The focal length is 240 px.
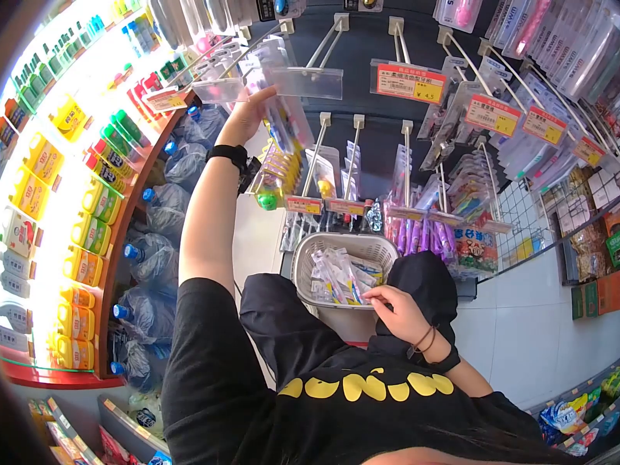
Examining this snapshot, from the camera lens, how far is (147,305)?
2.611 ft

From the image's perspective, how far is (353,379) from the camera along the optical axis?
0.822 feet

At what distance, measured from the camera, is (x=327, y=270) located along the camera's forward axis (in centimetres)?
89.3

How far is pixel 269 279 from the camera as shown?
2.021 feet

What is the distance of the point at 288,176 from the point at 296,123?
0.209 m

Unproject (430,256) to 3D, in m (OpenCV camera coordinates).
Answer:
(0.312, 0.065, 0.563)

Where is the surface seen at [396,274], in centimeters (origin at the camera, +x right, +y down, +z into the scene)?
(23.9, 11.9, 62.3)

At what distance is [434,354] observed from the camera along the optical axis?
0.315 meters

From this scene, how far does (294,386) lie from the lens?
0.789 feet

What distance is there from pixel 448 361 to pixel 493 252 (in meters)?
0.640

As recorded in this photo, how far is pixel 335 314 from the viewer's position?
1.036 metres

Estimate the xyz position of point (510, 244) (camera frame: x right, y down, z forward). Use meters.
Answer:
(0.758, 0.048, 0.666)

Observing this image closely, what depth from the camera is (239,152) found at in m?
0.358

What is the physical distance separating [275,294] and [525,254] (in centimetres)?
82.6

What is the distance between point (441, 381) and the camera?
0.220 meters
